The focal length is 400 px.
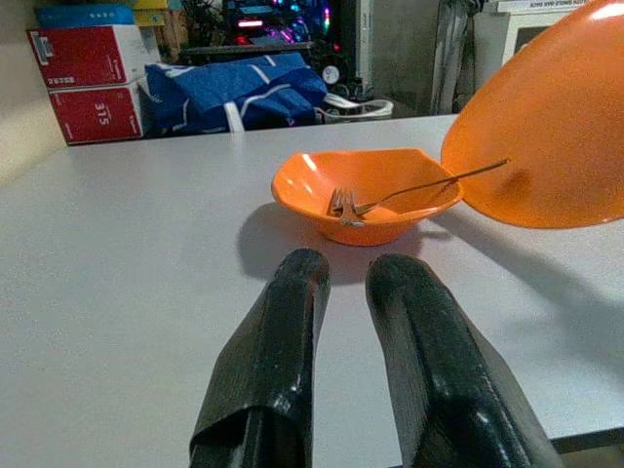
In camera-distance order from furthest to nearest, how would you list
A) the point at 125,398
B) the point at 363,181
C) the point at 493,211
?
the point at 363,181 → the point at 493,211 → the point at 125,398

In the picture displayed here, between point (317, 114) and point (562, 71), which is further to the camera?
point (317, 114)

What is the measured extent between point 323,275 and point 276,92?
81.7 centimetres

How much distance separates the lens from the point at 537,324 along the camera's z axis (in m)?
0.289

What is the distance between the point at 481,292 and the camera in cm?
32.2

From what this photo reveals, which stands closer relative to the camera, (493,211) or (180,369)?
(180,369)

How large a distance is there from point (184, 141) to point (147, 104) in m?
0.197

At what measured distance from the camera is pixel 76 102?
774 mm

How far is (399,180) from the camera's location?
453mm

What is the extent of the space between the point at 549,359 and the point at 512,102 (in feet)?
0.896

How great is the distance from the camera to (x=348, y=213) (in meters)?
0.422

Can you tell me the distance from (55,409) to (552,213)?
1.308 ft

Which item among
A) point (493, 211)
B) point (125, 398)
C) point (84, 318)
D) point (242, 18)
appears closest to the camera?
point (125, 398)

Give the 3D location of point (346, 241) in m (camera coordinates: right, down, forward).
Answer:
(0.028, 0.006, 0.384)

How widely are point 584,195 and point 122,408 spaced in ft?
1.244

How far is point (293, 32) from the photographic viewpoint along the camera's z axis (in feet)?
4.233

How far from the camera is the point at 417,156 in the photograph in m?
0.447

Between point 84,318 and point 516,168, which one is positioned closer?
point 84,318

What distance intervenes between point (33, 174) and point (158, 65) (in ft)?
1.066

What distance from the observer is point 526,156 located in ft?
1.261

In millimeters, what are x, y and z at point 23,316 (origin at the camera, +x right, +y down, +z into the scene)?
(-238, 65, 318)

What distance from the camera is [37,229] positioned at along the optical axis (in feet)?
1.514

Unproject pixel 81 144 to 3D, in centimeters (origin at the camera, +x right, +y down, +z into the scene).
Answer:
(-49.1, -18.8, 81.6)
